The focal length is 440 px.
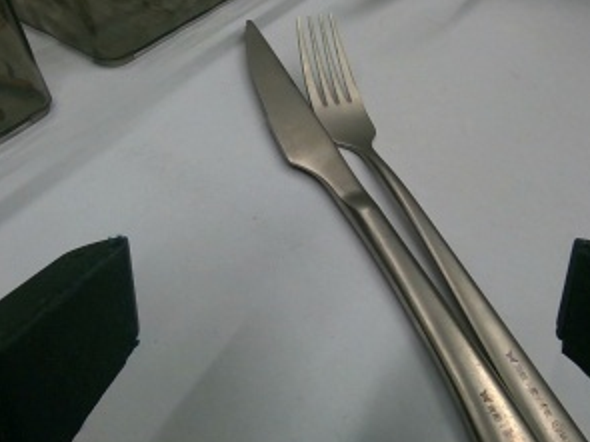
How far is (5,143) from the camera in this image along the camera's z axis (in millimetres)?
167

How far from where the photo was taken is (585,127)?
204 millimetres

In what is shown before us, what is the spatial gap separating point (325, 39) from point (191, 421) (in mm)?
160

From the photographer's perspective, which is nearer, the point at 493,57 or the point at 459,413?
the point at 459,413

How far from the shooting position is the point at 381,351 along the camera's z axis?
0.13 m

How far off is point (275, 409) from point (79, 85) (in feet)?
0.52

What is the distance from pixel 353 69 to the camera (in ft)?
0.71

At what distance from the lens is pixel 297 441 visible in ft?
0.37

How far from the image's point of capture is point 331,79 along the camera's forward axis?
191mm

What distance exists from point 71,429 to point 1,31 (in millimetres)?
140

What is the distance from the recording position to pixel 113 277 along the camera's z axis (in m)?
0.08

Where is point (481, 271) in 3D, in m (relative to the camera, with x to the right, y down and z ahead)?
(0.065, 0.017, 0.148)

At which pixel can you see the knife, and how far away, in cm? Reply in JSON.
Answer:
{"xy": [323, 165], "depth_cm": 16.7}

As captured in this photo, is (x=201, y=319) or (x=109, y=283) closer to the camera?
(x=109, y=283)

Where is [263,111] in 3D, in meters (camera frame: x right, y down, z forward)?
(-0.014, -0.048, 0.190)

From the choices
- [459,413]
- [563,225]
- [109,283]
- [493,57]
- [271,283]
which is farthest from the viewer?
[493,57]

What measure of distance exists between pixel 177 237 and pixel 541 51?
0.753ft

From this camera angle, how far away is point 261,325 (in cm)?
13.1
